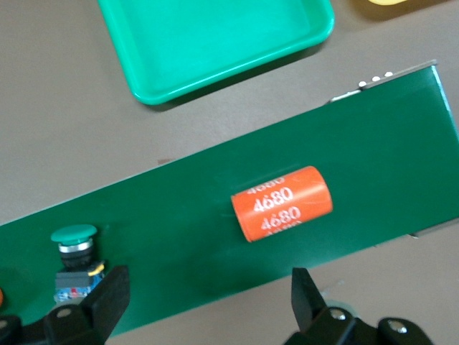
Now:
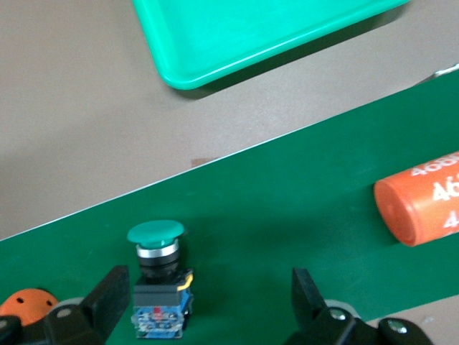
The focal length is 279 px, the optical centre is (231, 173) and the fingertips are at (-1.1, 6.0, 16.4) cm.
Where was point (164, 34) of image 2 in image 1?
[135, 58]
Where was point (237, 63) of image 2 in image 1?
[194, 84]
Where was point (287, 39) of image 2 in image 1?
[233, 66]
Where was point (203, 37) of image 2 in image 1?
[167, 62]
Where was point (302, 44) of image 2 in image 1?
[244, 70]
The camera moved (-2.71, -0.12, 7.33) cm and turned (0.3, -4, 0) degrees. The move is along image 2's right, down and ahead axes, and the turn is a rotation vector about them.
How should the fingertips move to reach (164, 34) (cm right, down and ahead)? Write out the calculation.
In image 1: (135, 58)
Lens distortion: small
With the camera's turn undone = (135, 58) rotated by (-0.3, 4, 0) degrees = (156, 62)
Parallax in y = 62 − 34 = 28 px
Pixels from centre = 62 − 173 = -111 px
Depth = (focal length × move down − pixels from centre × move ahead) ÷ parallax = (279 × (-0.12) − (-111) × 7.33) ÷ 28 = (-33.48 − (-813.63)) ÷ 28 = 780.15 ÷ 28 = 27.9 cm
Right of the camera ≈ -6.8 cm
Down from the camera ≈ -14.1 cm
Offset = (right, down, depth) − fingertips = (-6.8, -14.1, 27.9) − (-1.1, 6.0, 16.4) = (-5.7, -20.1, 11.5) cm
Between the fingers? no
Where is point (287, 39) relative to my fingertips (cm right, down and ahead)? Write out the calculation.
In image 1: (233, 66)
Lens distortion: small
With the camera's turn undone = (233, 66) rotated by (-0.3, 4, 0) degrees = (252, 67)
Parallax in x = 252 − 287 = -35 px
Pixels from centre = 252 − 231 = 21 px
Depth = (focal length × move right − pixels from centre × move ahead) ÷ parallax = (279 × (-2.71) − 21 × 7.33) ÷ (-35) = (-756.09 − 153.93) ÷ (-35) = -910.02 ÷ (-35) = 26.0 cm
Right of the camera = (x − centre x) × depth ÷ focal length = (287 − 231) × 26.0 ÷ 279 = 5.2 cm
Down from the camera = (y − centre y) × depth ÷ focal length = (39 − 173) × 26.0 ÷ 279 = -12.5 cm
Offset = (right, down, depth) − fingertips = (5.2, -12.5, 26.0) − (-1.1, 6.0, 16.4) = (6.3, -18.5, 9.6) cm
Between the fingers? no
